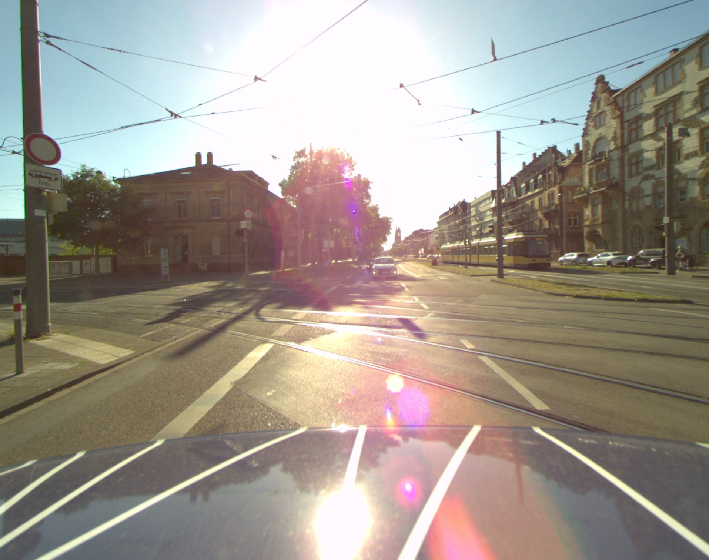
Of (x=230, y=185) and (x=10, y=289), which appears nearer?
(x=10, y=289)

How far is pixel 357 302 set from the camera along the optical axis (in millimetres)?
11514

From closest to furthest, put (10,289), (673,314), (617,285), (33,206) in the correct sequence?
(673,314)
(617,285)
(10,289)
(33,206)

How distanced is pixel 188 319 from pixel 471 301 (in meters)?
8.28

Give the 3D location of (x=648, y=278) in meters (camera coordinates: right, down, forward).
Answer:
(14.66, -0.10, 16.39)

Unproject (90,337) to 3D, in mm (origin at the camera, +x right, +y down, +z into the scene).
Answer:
(-5501, 1179, 7293)

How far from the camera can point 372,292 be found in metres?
14.7

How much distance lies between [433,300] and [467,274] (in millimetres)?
12667

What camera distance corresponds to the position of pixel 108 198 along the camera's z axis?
2732cm

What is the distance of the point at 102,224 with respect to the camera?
27632 millimetres

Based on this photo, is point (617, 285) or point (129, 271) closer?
point (617, 285)

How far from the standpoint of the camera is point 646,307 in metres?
8.81

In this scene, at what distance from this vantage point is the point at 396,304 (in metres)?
10.6

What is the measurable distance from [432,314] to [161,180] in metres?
36.2

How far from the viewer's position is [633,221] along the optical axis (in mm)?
33723

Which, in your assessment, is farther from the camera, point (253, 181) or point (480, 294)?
point (253, 181)

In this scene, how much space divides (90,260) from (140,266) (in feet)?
17.2

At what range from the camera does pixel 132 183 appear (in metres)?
35.0

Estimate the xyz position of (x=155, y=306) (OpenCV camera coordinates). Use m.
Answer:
(-6.69, 0.85, 11.65)

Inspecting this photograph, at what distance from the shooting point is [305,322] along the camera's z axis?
8288mm

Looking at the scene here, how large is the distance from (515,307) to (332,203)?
1446 inches

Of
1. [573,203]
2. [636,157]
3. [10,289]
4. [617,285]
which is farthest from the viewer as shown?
[573,203]

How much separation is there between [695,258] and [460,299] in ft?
73.8
